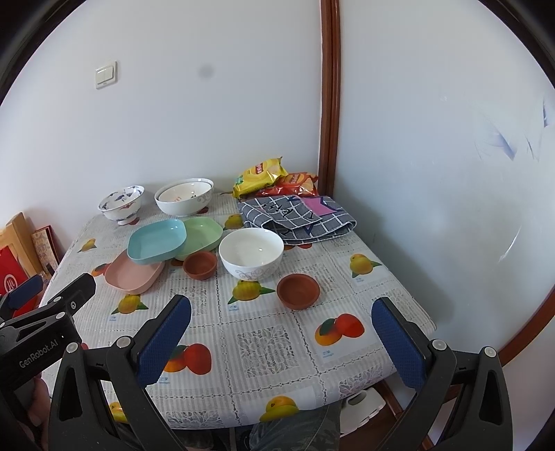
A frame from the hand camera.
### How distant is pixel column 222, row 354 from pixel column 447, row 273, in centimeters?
49.6 cm or so.

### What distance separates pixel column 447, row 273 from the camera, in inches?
15.2 in from the camera.

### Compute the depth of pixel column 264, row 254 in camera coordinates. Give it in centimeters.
Around 43.1 cm.

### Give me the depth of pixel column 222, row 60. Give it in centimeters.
It's about 51.2 cm away.

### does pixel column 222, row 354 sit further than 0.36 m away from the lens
no

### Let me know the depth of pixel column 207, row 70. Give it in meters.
It's 0.519 m away.

